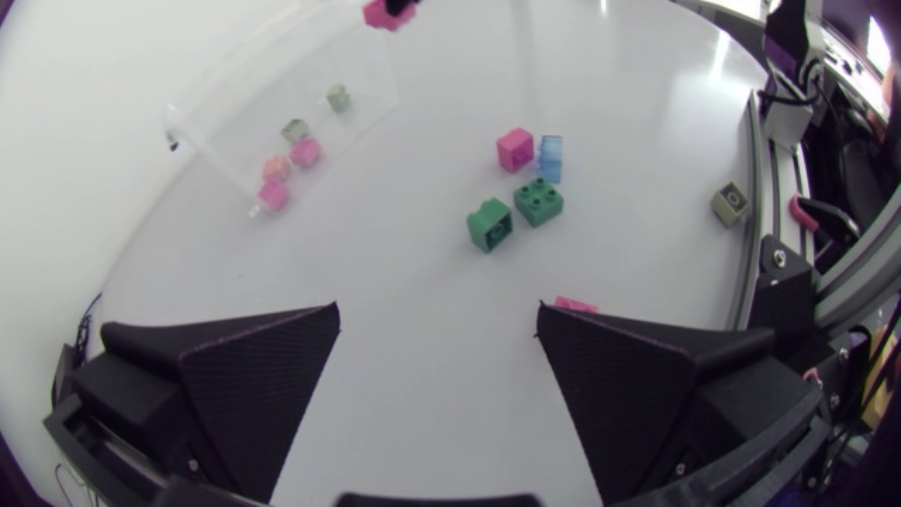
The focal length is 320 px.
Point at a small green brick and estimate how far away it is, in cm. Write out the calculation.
Position in the image: (537, 197)
Opposite edges: (528, 183), (550, 219)
Apparent span = sqrt((550 - 528)**2 + (219 - 183)**2) = 42 px
Actual span ~ 3.6 cm
Distance from the camera = focal length * actual span / apparent span = 320 * 3.6 / 42 = 27.4 cm
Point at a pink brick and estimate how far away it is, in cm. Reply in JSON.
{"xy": [517, 142], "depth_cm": 28.1}
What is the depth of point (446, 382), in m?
0.212
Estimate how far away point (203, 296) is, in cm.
32.0
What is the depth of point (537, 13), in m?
0.518
